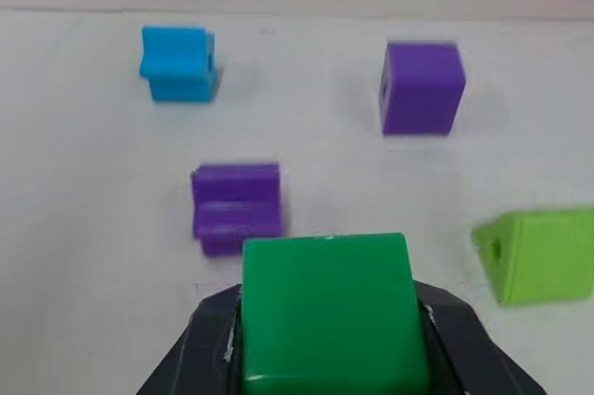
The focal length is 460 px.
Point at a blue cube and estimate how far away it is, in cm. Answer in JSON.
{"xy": [177, 68], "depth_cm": 21.2}
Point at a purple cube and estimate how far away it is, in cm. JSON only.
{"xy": [423, 80], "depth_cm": 18.2}
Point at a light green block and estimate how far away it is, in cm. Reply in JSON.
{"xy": [540, 256], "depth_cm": 14.2}
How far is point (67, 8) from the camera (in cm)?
29.3
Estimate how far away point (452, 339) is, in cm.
6.7
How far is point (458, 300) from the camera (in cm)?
7.6
